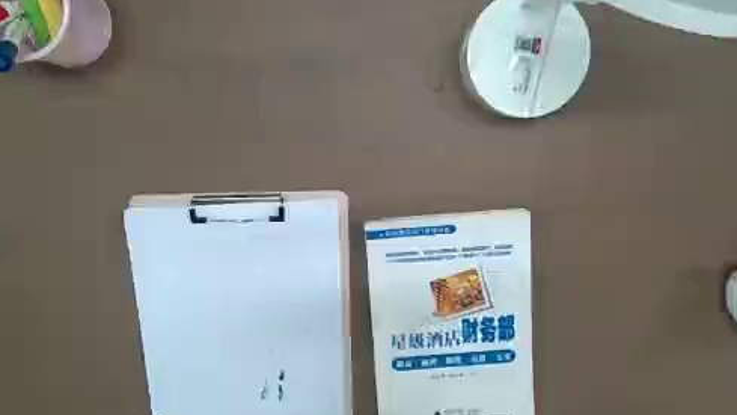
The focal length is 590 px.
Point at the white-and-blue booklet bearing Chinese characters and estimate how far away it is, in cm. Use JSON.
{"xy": [451, 319], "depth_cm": 61.6}
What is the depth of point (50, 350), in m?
0.626
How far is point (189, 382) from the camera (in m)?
0.633
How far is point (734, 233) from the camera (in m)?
0.621
